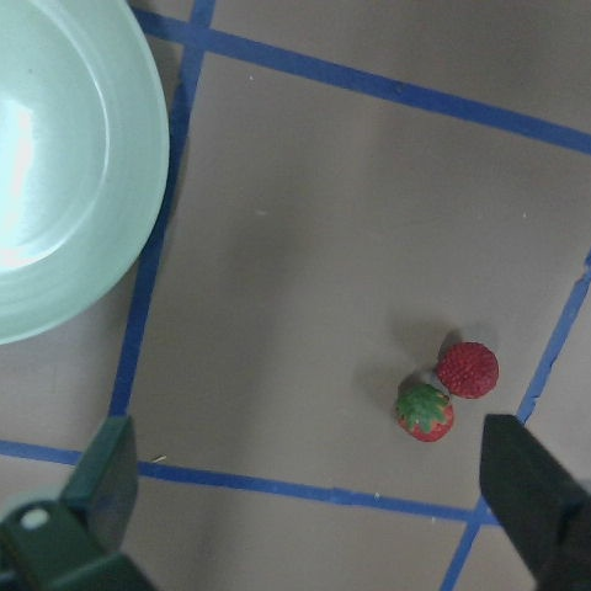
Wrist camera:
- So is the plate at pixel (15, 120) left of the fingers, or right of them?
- Confirmed: left.
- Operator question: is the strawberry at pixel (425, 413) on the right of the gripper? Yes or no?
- yes
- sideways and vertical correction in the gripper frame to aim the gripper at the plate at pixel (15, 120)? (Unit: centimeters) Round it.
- It's 13 centimeters left and 9 centimeters up in the gripper's frame.
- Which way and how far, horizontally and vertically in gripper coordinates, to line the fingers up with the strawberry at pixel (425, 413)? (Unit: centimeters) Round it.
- It's 7 centimeters right and 6 centimeters down.
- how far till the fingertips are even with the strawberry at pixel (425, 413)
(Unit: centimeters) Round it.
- That'd be 14 centimeters.
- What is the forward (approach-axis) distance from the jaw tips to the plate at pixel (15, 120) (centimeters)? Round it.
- About 12 centimeters, forward only.
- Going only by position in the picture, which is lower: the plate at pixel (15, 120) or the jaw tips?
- In the picture, the jaw tips appear lower than the plate at pixel (15, 120).
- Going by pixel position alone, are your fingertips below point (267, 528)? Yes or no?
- No.
